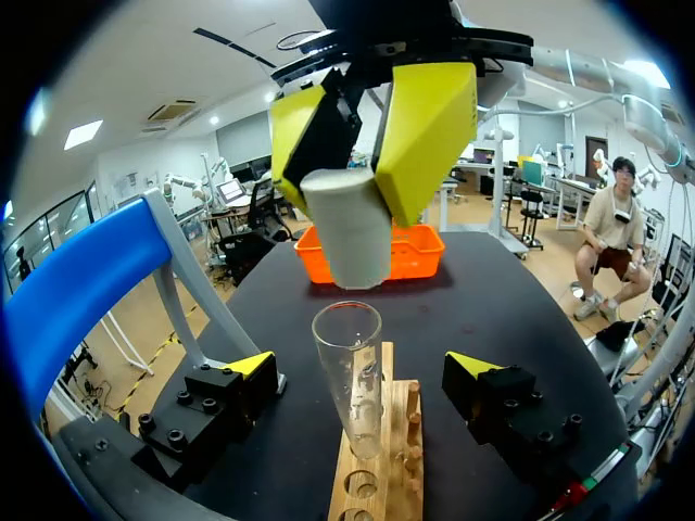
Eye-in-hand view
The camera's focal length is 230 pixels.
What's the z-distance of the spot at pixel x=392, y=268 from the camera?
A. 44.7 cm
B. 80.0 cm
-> A
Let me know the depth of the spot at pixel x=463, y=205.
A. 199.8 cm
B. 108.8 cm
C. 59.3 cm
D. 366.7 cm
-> D
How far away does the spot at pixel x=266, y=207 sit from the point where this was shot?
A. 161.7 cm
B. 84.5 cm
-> A
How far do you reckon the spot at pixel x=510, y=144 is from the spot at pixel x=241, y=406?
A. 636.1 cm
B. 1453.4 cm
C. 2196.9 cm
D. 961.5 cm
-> A
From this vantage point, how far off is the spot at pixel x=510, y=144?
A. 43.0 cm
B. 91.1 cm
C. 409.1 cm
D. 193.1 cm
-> C
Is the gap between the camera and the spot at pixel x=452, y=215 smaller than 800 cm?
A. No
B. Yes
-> B
